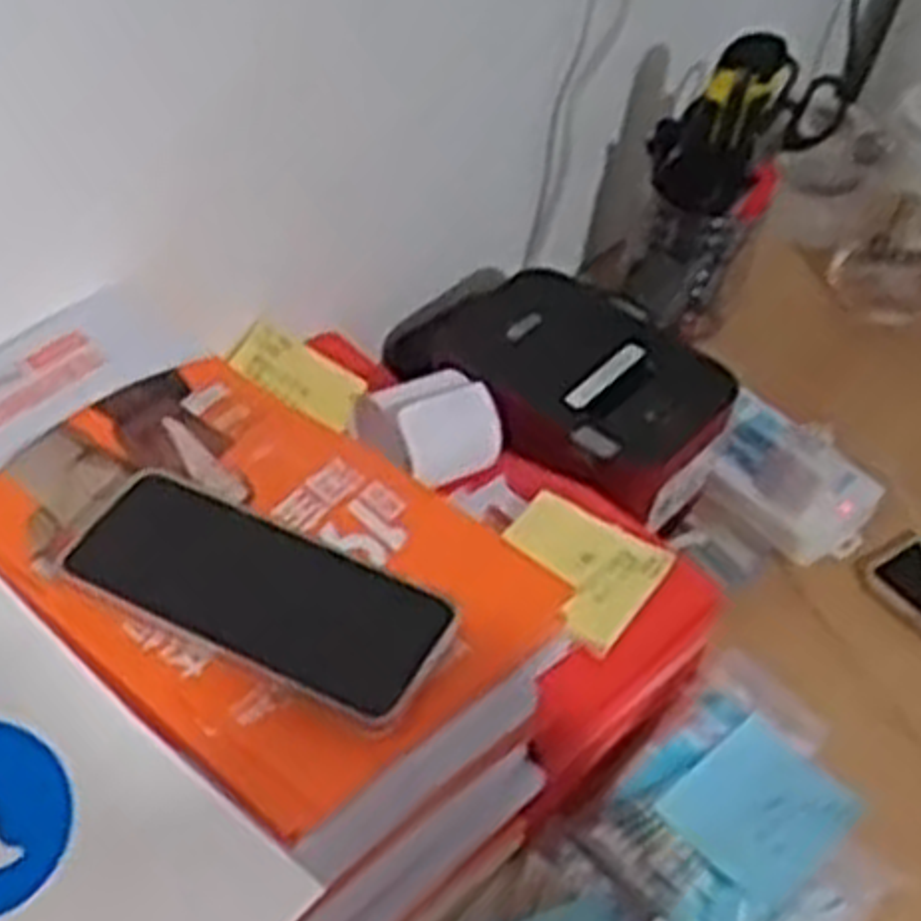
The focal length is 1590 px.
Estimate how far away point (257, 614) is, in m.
0.639
